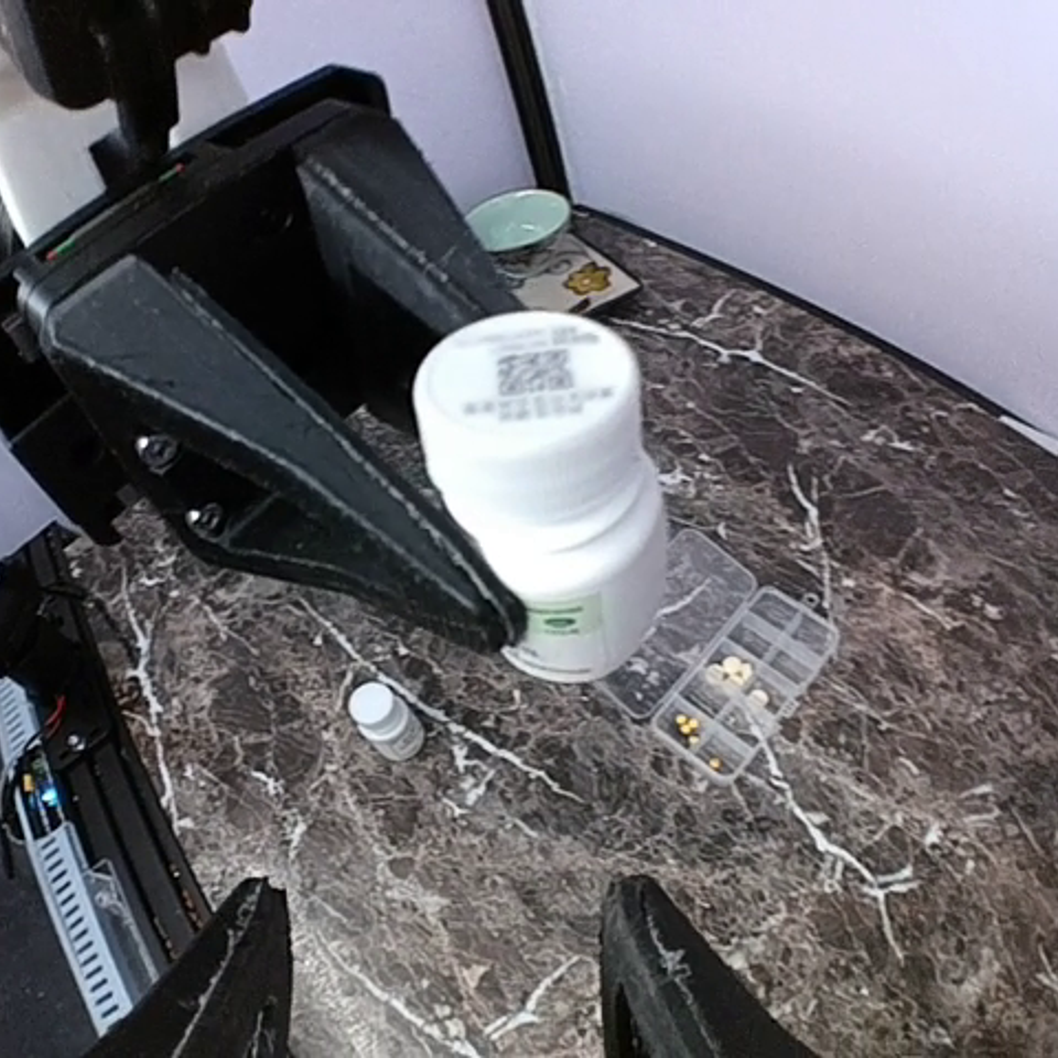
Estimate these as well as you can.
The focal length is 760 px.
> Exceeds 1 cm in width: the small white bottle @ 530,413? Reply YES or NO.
YES
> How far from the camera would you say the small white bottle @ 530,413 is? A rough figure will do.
approx. 8 cm
